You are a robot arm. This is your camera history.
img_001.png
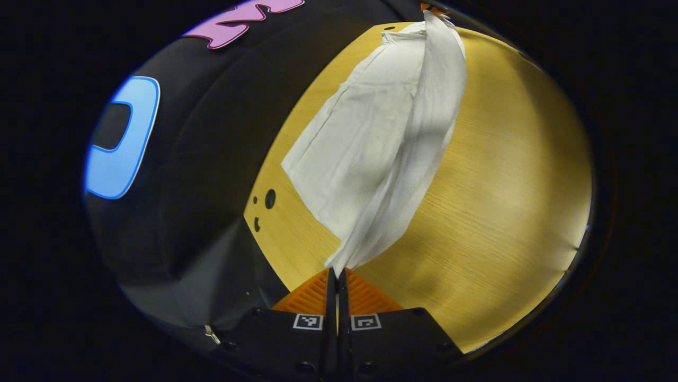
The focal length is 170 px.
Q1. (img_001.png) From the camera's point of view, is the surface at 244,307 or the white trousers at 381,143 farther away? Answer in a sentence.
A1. Given the white trousers at 381,143 and the surface at 244,307, the farther one from the lens is the surface at 244,307.

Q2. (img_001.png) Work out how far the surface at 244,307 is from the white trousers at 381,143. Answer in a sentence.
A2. The direct distance between the surface at 244,307 and the white trousers at 381,143 works out to 27.4 in.

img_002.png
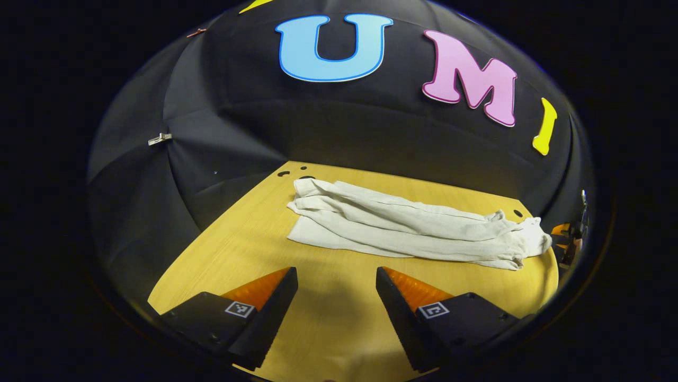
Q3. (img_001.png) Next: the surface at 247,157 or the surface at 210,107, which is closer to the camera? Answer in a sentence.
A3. Of the surface at 247,157 and the surface at 210,107, the camera is closer to the surface at 210,107.

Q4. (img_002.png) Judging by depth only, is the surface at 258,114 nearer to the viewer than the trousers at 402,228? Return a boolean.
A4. false

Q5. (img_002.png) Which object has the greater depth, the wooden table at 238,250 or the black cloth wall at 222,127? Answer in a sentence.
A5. Measured from the camera, the farther of the wooden table at 238,250 and the black cloth wall at 222,127 is the black cloth wall.

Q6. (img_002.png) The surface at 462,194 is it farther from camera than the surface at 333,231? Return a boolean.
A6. true

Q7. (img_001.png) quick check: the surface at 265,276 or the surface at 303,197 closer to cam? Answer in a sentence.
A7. Of the two, the surface at 265,276 and the surface at 303,197, the one nearest the camera is the surface at 303,197.

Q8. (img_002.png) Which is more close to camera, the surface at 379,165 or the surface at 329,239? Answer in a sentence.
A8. When the surface at 379,165 and the surface at 329,239 are compared by distance to the camera, the closer is the surface at 329,239.

